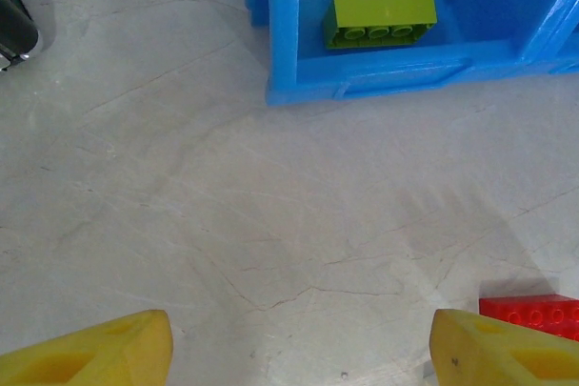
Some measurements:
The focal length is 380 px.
Which way the green lego at column 379, row 18 moves to reach the red lego at column 531, row 314, left or right in the image: right.
In image terms, the vertical direction the green lego at column 379, row 18 must move to reach the red lego at column 531, row 314 is down.
